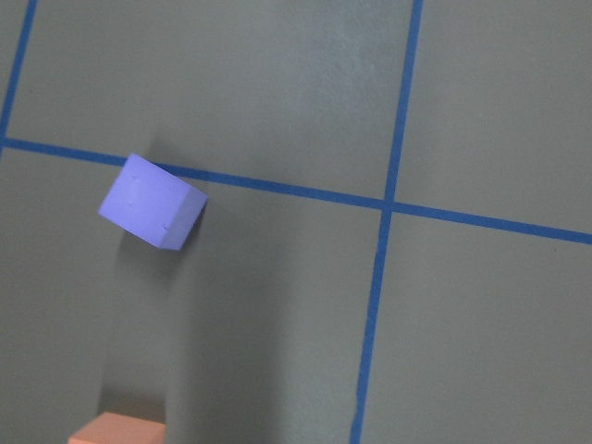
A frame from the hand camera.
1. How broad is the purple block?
8.1cm.
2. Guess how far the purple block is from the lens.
36.9cm.
